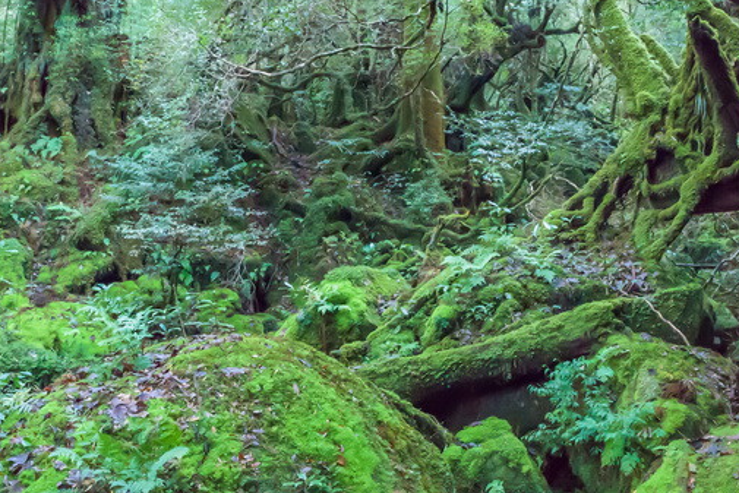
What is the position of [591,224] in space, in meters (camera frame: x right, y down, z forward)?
(2.82, -0.27, 10.23)

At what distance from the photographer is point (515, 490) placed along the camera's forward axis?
6.36 metres

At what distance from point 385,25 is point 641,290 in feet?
23.6

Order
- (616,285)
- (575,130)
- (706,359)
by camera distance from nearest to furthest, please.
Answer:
1. (706,359)
2. (616,285)
3. (575,130)

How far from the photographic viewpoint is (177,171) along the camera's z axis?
13.2 m

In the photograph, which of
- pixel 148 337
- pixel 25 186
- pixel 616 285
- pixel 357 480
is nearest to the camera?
pixel 357 480

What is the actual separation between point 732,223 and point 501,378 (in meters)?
6.01

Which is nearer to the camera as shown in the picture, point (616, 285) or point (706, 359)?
point (706, 359)

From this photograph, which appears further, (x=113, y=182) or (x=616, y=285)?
(x=113, y=182)

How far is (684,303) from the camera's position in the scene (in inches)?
312

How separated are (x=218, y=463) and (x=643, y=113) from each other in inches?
315

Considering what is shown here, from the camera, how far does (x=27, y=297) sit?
1097 cm

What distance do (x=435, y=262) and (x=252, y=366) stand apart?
282 inches

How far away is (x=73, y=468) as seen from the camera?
4.42 meters

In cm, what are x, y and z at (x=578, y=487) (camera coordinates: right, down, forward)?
(180, 207, 673)

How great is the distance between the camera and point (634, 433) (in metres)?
6.00

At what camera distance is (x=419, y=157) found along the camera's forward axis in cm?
1581

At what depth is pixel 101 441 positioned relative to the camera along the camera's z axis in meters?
4.60

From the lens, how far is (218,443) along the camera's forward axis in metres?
4.66

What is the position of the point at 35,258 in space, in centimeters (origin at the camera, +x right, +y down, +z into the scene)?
(-492, 20, 1237)

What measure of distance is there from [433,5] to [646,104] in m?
3.19

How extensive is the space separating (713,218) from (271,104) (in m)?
8.39

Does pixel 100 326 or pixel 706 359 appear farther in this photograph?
pixel 100 326
